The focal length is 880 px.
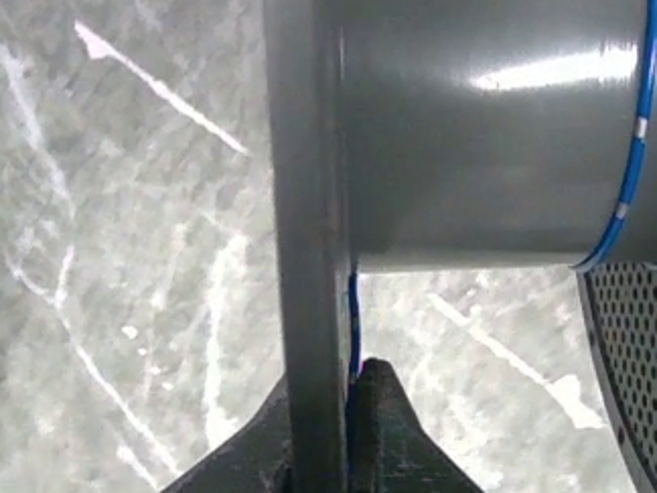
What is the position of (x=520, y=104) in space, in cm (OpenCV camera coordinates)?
(2.6, -1.9, 11.5)

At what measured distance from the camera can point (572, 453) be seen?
1.456ft

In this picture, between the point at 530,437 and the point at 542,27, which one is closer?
the point at 542,27

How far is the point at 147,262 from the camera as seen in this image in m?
0.420

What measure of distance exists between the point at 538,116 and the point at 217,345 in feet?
1.058

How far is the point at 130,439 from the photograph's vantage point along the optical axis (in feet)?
1.355

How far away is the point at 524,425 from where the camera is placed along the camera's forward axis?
441mm

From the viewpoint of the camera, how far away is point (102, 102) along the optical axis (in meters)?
0.422

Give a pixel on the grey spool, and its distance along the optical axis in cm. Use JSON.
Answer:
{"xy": [483, 19], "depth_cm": 11.1}

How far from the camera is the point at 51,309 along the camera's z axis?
1.352ft

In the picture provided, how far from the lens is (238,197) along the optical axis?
42.8cm

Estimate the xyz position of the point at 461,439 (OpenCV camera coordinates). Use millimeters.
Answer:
(67, 97, 436)

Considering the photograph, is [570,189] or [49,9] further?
[49,9]

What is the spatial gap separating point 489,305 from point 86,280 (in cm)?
19.7

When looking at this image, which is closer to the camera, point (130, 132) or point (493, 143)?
point (493, 143)

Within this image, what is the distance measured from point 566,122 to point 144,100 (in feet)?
1.098

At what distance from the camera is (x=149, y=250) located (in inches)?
16.55

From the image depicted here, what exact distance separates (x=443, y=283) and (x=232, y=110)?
5.28 inches
